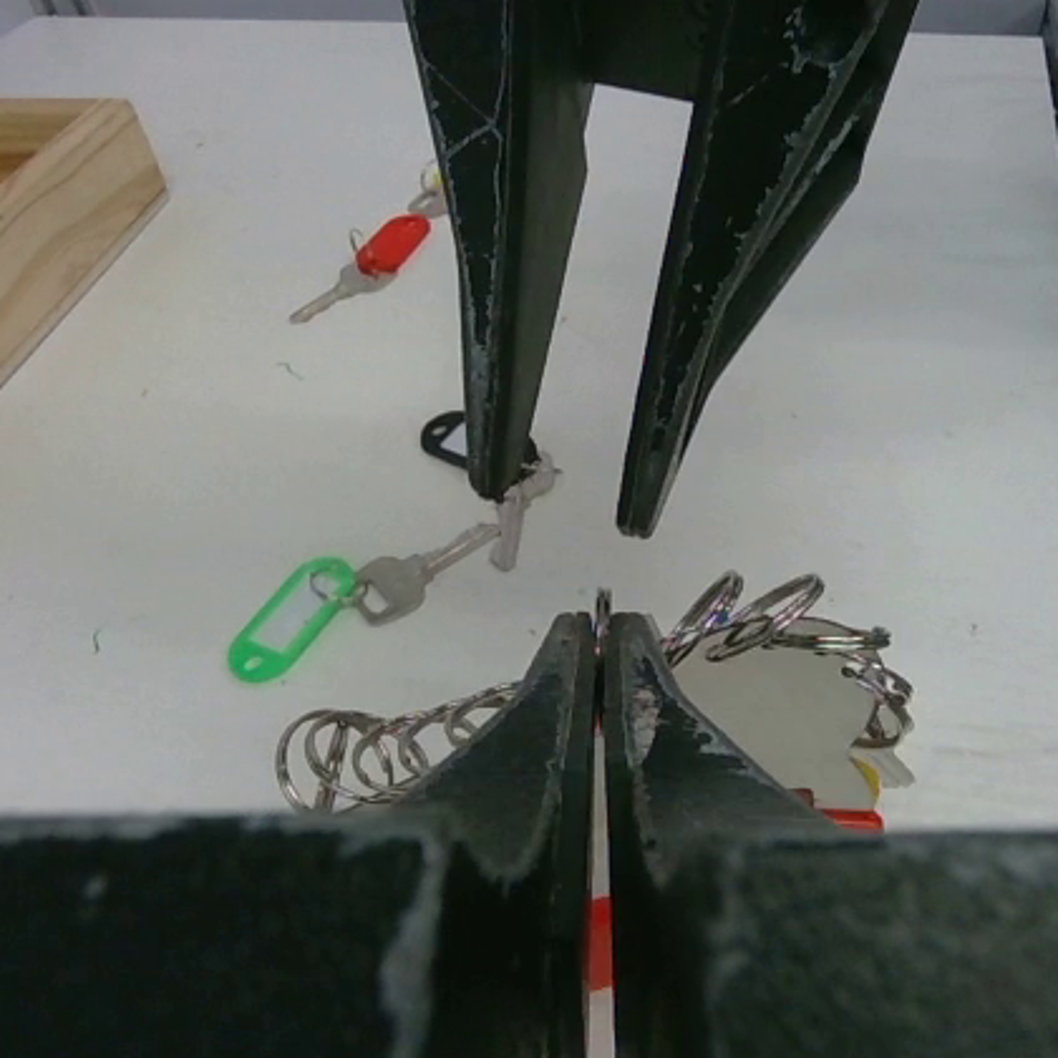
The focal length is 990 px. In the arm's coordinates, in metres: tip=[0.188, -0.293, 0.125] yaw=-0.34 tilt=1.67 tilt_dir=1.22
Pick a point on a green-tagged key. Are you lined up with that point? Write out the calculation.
Green-tagged key: at (293, 620)
Where the gripper would land if it went straight down: (657, 935)
Gap right in the image ≈ -0.108 m
Gap up in the image ≈ 0.098 m
Image right, in the arm's axes = (cos(yaw), sin(yaw)) = (cos(-0.34), sin(-0.34)) = (0.943, -0.333)
Image up, in the arm's axes = (-sin(yaw), cos(yaw)) = (0.333, 0.943)
Move = gap right × image right + gap up × image up = -0.108 × (0.943, -0.333) + 0.098 × (0.333, 0.943) = (-0.069, 0.128) m
New position = tip + move = (0.188, -0.293) + (-0.069, 0.128) = (0.119, -0.165) m
Distance to move = √((-0.069)² + 0.128²) = 0.145 m
Lined up (within 0.02 m)? 0.145 ≥ 0.02, so no
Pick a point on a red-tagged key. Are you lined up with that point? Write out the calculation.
Red-tagged key: at (394, 243)
Where the gripper would land if it went straight down: (657, 935)
Gap right in the image ≈ -0.108 m
Gap up in the image ≈ 0.312 m
Image right, in the arm's axes = (cos(yaw), sin(yaw)) = (cos(-0.34), sin(-0.34)) = (0.943, -0.333)
Image up, in the arm's axes = (-sin(yaw), cos(yaw)) = (0.333, 0.943)
Move = gap right × image right + gap up × image up = -0.108 × (0.943, -0.333) + 0.312 × (0.333, 0.943) = (0.002, 0.330) m
New position = tip + move = (0.188, -0.293) + (0.002, 0.330) = (0.190, 0.037) m
Distance to move = √(0.002² + 0.330²) = 0.330 m
Lined up (within 0.02 m)? 0.330 ≥ 0.02, so no
